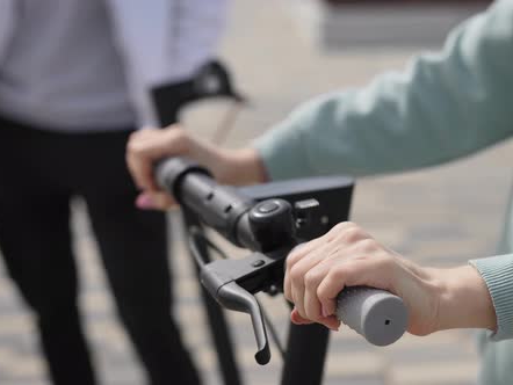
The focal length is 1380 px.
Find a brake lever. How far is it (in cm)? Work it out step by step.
Pixel: (244, 288)
Opposite edges: (237, 260), (266, 363)
Apparent size = √((266 - 237)² + (363 - 260)²) = 107 px
Physical size ≈ 9.6 cm
Distance = focal length · physical size / apparent size = 1380 · 9.6 / 107 = 123.8 cm
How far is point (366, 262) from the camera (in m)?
1.134
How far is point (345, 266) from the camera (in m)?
1.130
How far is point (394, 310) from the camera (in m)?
1.115
